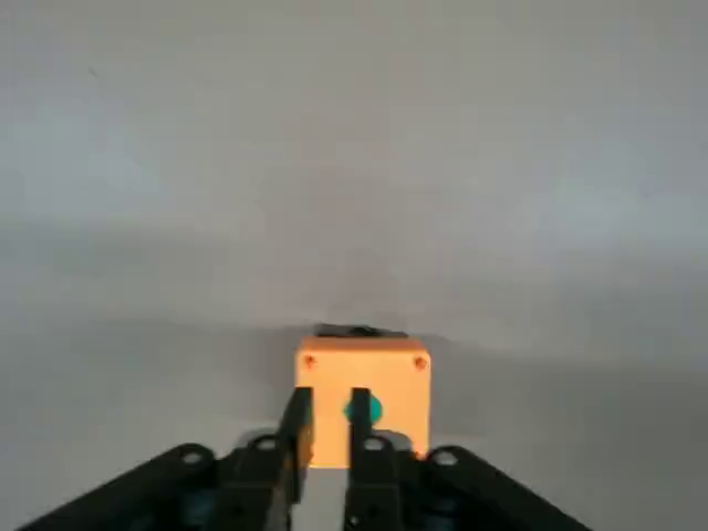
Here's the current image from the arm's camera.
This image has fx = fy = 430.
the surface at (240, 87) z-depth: 31 centimeters.
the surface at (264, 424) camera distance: 33 centimeters.
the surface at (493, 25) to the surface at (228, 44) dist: 19 centimeters.
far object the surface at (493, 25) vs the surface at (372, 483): The surface at (493, 25).
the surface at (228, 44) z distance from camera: 31 centimeters.
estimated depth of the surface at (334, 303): 33 centimeters.
